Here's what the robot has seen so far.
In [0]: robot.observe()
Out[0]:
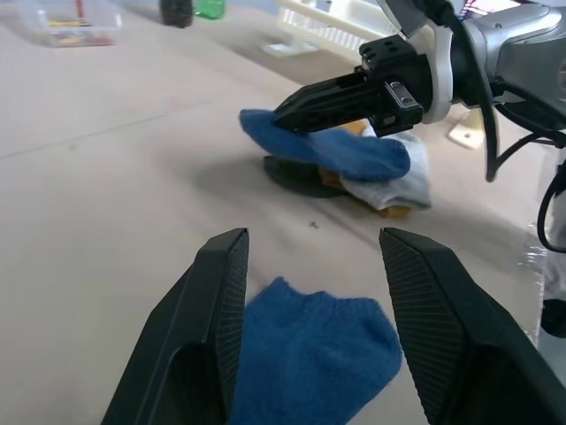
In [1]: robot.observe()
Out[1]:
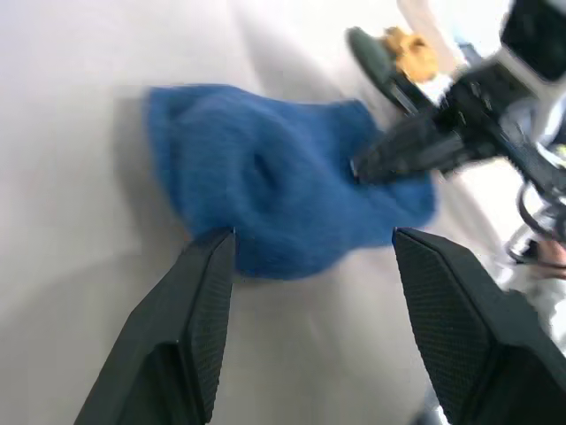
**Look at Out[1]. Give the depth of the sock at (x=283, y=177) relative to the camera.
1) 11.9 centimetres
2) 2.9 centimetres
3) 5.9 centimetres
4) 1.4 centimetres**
1

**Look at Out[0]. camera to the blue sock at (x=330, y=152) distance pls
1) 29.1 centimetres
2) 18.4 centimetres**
1

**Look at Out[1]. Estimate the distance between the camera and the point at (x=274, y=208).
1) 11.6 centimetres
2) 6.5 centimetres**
1

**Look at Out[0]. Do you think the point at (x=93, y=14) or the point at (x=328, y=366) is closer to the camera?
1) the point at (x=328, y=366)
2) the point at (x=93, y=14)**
1

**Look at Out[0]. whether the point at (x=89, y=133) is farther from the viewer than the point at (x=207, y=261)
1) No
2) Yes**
2

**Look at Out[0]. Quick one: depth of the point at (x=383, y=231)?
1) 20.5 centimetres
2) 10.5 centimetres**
2

